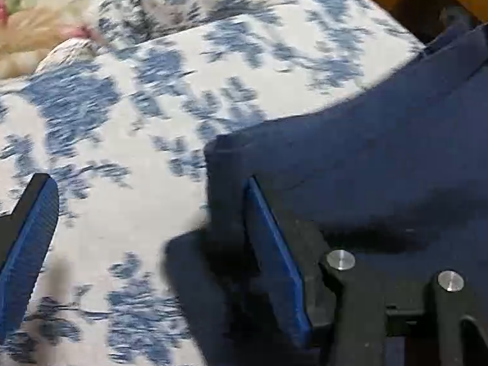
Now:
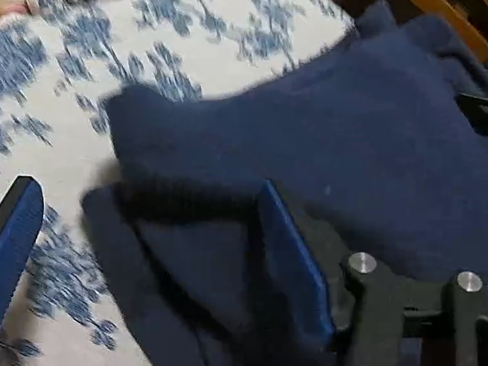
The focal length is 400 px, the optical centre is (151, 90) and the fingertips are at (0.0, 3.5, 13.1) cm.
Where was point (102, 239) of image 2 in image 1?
[185, 286]
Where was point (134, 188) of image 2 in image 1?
[225, 241]
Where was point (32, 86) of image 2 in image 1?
[106, 126]
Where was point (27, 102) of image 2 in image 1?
[102, 144]
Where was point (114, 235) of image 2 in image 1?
[198, 282]
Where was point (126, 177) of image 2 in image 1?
[216, 230]
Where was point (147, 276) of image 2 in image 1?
[231, 322]
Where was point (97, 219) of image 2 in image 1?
[181, 266]
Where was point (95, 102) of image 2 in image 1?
[171, 143]
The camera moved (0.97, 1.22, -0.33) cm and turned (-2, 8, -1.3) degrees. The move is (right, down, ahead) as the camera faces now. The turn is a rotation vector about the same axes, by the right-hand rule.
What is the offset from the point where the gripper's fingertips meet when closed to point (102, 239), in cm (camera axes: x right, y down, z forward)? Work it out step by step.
In image 1: (185, 286)
Lens distortion: too large to triangulate
Depth: about 14.3 cm
Right of the camera: about -1.9 cm
Down from the camera: about 5.7 cm
From the fingertips = (right, down, depth) - fingertips = (-1.9, 5.7, 14.3) - (0.0, 3.5, 13.1) = (-1.9, 2.2, 1.2) cm
Between the fingers? no
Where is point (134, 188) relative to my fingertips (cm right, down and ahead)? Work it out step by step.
In image 1: (225, 241)
Lens distortion: too large to triangulate
Depth: about 13.7 cm
Right of the camera = (x - centre x) * depth / focal length = (134 - 151) * 13.7 / 400 = -0.6 cm
Down from the camera = (y - centre y) * depth / focal length = (188 - 90) * 13.7 / 400 = 3.4 cm
From the fingertips = (right, down, depth) - fingertips = (-0.6, 3.4, 13.7) - (0.0, 3.5, 13.1) = (-0.6, -0.1, 0.6) cm
Between the fingers? maybe
